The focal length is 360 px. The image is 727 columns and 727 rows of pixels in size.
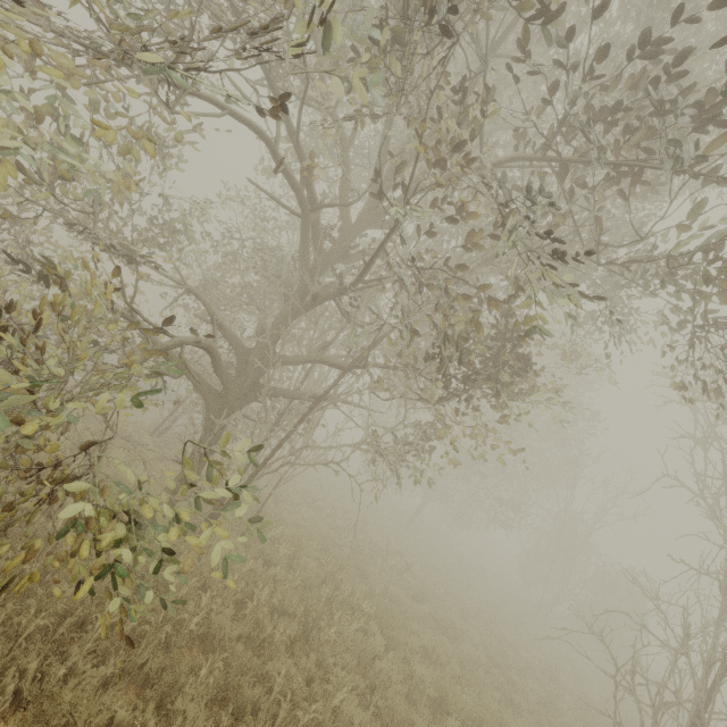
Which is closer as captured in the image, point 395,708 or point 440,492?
point 395,708

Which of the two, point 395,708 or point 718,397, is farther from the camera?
point 395,708

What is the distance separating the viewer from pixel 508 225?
3.53 meters

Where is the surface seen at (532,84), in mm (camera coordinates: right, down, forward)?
(3573, -5907, 7699)

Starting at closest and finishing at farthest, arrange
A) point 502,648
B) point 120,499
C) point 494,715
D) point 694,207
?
1. point 120,499
2. point 694,207
3. point 494,715
4. point 502,648

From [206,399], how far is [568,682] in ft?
53.7

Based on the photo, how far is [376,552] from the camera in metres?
13.3

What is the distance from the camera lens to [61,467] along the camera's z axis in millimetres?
2965

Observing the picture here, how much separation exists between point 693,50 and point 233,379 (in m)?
7.20

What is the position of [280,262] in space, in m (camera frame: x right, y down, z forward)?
(-2.26, -2.72, 9.84)

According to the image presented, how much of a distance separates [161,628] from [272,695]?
1799 mm

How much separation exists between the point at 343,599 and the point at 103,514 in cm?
663

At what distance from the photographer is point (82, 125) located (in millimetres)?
3377

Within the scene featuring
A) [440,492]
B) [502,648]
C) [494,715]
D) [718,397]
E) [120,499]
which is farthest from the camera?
[440,492]

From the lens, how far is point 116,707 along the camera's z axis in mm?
3730

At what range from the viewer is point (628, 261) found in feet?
14.5

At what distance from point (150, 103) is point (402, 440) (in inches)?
343

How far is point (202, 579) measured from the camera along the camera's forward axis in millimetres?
6031

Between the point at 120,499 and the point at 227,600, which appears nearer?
the point at 120,499

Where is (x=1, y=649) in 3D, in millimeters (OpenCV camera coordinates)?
(-3542, 2797, 3559)

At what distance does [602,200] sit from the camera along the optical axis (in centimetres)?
424

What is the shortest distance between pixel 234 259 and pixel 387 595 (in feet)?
34.2
